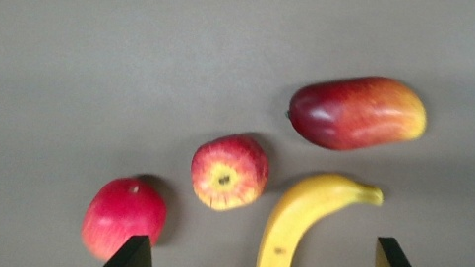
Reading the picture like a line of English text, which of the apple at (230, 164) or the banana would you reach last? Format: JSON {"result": "the banana"}
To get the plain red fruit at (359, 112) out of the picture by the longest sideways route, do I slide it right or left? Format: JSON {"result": "left"}
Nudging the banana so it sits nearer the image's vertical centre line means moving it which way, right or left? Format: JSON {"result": "left"}
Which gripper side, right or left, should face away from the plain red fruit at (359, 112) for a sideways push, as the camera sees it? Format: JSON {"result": "left"}
